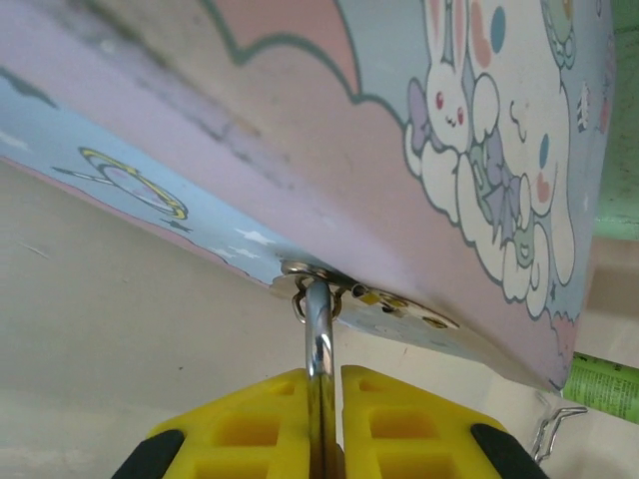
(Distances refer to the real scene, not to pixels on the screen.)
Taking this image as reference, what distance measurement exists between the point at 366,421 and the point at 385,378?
0.054 feet

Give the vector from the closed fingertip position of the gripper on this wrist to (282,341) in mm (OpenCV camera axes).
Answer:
(-16, 3, 53)

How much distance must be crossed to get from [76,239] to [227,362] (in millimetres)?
61

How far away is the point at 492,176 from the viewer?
78mm

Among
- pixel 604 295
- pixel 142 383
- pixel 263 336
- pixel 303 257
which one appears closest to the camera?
pixel 303 257

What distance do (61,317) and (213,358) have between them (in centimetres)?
4.7

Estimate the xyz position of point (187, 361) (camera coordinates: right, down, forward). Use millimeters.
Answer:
(-40, 37, 119)

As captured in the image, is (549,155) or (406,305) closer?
(406,305)

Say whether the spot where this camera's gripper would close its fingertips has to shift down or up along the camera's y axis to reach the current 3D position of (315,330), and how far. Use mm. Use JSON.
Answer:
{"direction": "up", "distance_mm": 19}

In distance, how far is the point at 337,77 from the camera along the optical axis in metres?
0.046

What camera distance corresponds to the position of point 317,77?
4.4cm

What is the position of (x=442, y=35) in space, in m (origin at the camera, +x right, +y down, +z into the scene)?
(0.019, -0.032, 0.061)

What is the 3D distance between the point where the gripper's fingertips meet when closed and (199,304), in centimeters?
4.9

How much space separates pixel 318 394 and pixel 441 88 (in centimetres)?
5.5

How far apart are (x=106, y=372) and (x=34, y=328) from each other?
0.071ft

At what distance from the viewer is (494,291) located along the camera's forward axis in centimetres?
8.3

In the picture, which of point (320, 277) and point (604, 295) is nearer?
point (320, 277)

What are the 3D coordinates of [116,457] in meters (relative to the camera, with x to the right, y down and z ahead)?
(-0.056, 0.060, 0.107)

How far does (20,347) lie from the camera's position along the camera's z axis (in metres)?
0.089

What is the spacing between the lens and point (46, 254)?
0.090 metres

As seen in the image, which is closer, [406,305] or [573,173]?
[406,305]

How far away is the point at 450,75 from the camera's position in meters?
0.064

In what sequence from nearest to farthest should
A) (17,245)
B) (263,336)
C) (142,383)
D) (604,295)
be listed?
(17,245) → (142,383) → (263,336) → (604,295)

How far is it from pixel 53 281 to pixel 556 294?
5.21 inches

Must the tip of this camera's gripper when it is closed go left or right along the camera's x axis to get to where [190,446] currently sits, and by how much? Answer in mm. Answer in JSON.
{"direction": "left", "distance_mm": 21}

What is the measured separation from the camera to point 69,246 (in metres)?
0.093

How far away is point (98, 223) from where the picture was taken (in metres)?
0.097
